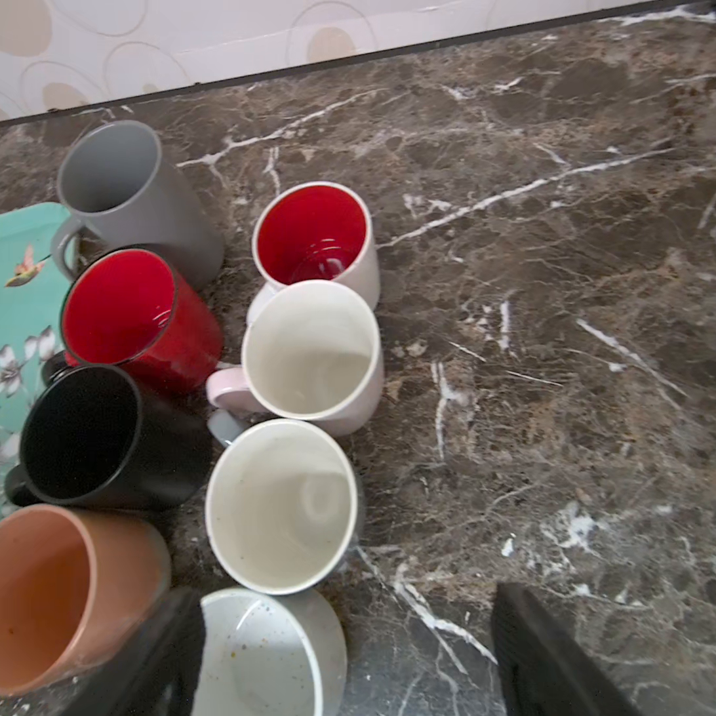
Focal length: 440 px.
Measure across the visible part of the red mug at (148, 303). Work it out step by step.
True size ≈ 8.5 cm
Opposite edges: (128, 374), (162, 257)
Size in the image = √((162 − 128)² + (374 − 257)²) = 122 px
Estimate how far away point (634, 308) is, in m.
0.333
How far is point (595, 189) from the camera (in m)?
0.372
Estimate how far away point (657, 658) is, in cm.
26.1
